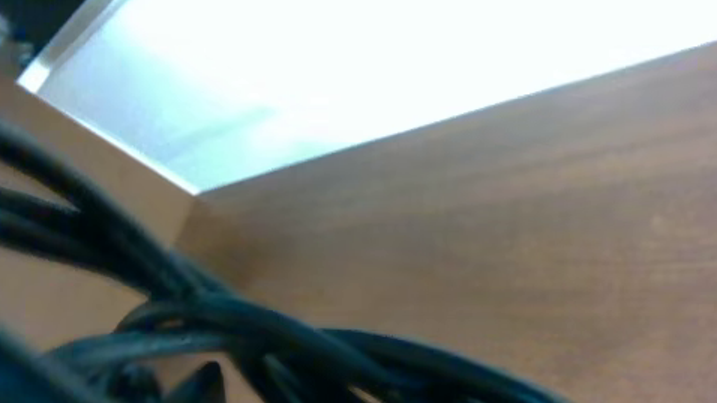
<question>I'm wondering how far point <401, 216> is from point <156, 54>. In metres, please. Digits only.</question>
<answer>0.429</answer>
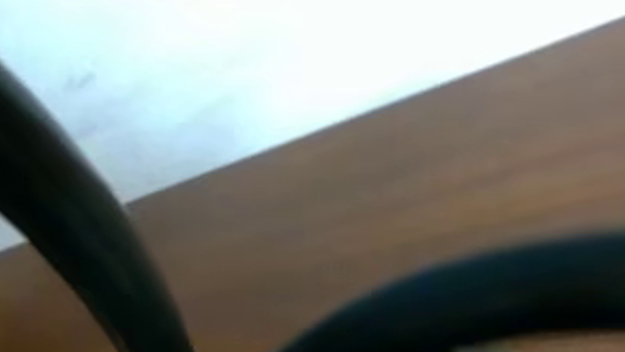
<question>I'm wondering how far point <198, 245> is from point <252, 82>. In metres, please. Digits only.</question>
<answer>0.175</answer>
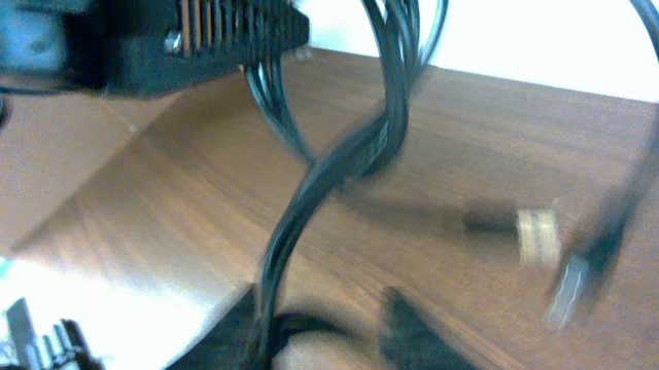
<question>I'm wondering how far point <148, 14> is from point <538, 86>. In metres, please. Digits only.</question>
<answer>0.560</answer>
